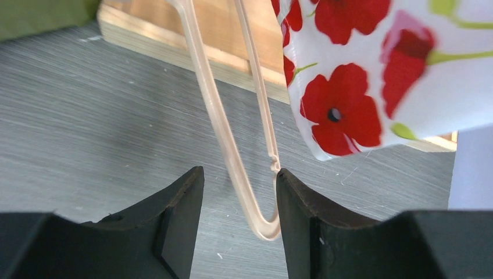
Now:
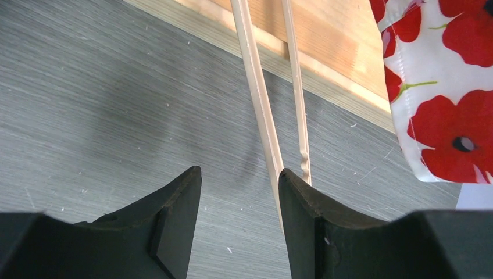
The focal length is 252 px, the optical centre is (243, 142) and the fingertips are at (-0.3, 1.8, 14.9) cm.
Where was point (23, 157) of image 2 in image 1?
[25, 181]
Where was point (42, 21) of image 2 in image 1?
[37, 65]
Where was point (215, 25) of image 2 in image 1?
[183, 53]
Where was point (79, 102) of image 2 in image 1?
[73, 130]
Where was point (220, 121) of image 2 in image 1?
[199, 136]
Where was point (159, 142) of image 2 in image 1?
[145, 159]
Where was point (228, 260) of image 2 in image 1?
[219, 265]
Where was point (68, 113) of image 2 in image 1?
[63, 140]
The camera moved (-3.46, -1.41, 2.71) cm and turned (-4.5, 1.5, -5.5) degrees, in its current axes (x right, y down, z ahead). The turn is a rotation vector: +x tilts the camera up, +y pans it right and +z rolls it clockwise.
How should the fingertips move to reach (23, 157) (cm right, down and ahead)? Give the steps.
In image 1: (25, 181)
Lens distortion: small
Corrected for the turn = (25, 181) rotated by (4.5, -1.5, 5.5) degrees = (13, 140)
Shift in y = 140 - 157 = -17 px
Pixels from centre = 140 - 142 = -2 px
Depth = (focal length * move down - pixels from centre * move ahead) / shift = (252 * (-1.41) - (-2) * 2.71) / (-17) = (-355.32 - (-5.42)) / (-17) = -349.9 / (-17) = 20.6 cm
Right of the camera ≈ -18.2 cm
Down from the camera ≈ 1.2 cm
From the fingertips = (right, down, depth) - fingertips = (-18.2, 1.2, 20.6) - (-0.3, 1.8, 14.9) = (-17.9, -0.6, 5.7) cm
Between the fingers? no
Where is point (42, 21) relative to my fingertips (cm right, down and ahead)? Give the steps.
In image 1: (37, 65)
Lens distortion: small
Corrected for the turn = (37, 65) rotated by (4.5, -1.5, 5.5) degrees = (29, 20)
Shift in x = 29 - 42 = -13 px
Pixels from centre = 29 - 243 = -214 px
Depth = (focal length * move right - pixels from centre * move ahead) / shift = (252 * (-3.46) - (-214) * 2.71) / (-13) = (-871.92 - (-579.94)) / (-13) = -291.98 / (-13) = 22.5 cm
Right of the camera ≈ -18.2 cm
Down from the camera ≈ -10.9 cm
From the fingertips = (right, down, depth) - fingertips = (-18.2, -10.9, 22.5) - (-0.3, 1.8, 14.9) = (-17.9, -12.7, 7.6) cm
Between the fingers? no
